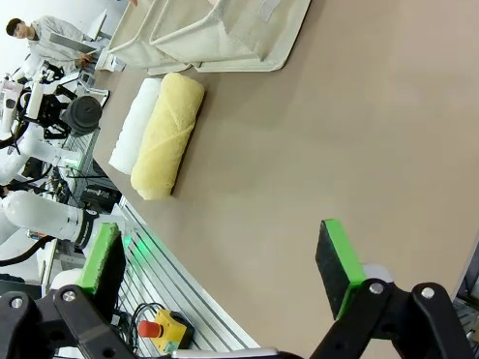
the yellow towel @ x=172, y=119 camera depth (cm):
59.2
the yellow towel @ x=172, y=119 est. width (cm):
7.6
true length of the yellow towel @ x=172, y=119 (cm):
22.1
